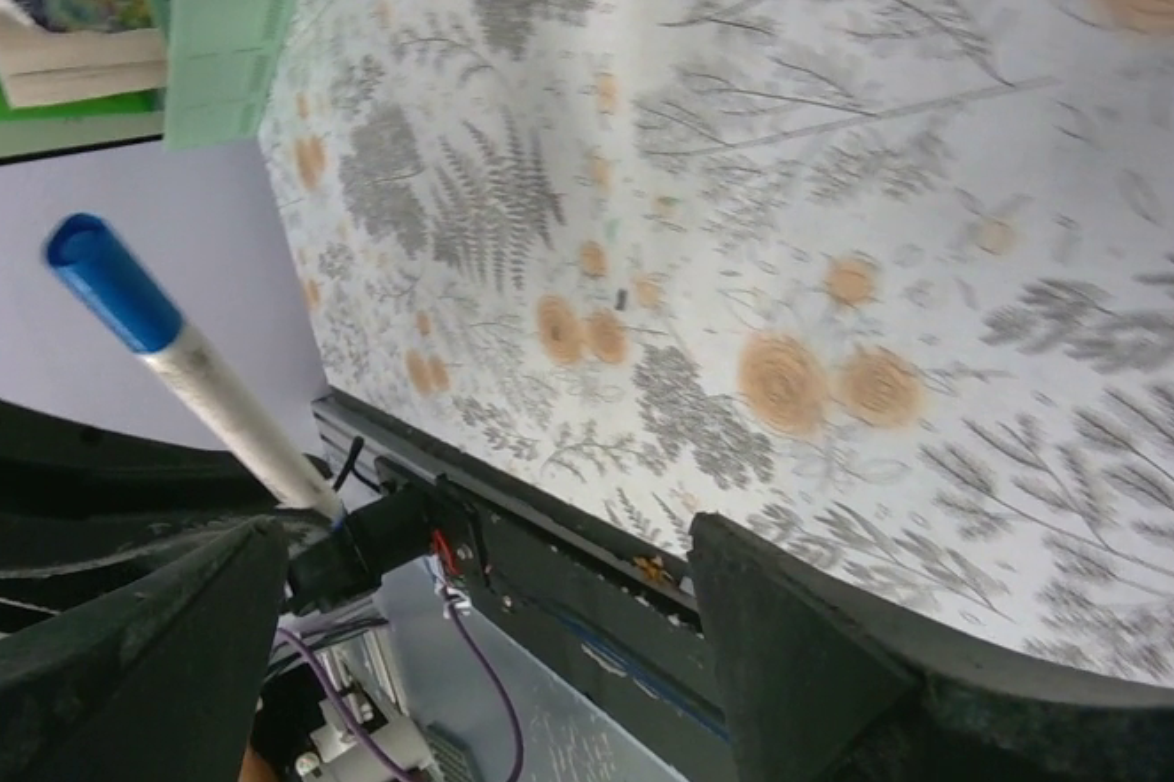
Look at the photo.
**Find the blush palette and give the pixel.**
No blush palette in view

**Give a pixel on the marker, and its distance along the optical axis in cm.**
x=197, y=383, 19.2 centimetres

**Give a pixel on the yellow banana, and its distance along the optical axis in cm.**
No yellow banana visible

